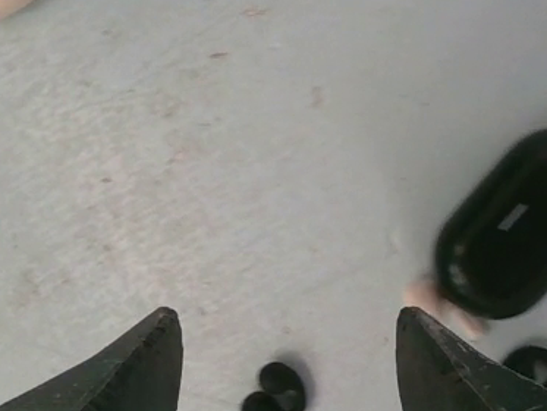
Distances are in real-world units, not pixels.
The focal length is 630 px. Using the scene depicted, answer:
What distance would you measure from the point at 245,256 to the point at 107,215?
0.06m

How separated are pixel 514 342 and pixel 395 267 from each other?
0.05 metres

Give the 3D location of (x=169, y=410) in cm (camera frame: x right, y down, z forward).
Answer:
(-2.2, 4.4, 13.5)

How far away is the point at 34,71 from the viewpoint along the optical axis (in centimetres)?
23.8

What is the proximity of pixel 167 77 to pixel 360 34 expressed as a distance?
0.226ft

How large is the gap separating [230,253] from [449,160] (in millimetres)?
84

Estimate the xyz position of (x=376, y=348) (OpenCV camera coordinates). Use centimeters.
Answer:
(3.7, 5.2, 22.6)

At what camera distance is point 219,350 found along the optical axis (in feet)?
0.79

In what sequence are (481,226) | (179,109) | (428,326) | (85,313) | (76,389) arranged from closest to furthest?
(76,389), (428,326), (481,226), (179,109), (85,313)

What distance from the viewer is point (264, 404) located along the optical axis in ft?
0.75

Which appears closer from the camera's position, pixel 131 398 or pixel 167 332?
pixel 131 398

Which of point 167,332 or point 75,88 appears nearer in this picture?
point 167,332

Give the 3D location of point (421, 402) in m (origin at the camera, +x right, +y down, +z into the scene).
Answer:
(0.028, 0.037, 0.117)

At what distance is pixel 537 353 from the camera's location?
210 millimetres

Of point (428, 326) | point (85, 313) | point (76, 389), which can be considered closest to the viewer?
point (76, 389)

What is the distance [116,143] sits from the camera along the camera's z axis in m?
0.24

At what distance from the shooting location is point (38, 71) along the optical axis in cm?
23.8

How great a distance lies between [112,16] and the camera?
229 millimetres

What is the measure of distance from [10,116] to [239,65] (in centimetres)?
9.2

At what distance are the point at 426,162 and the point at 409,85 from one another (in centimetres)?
2.6

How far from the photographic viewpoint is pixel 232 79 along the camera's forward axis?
223 millimetres

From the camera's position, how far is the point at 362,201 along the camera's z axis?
220 mm
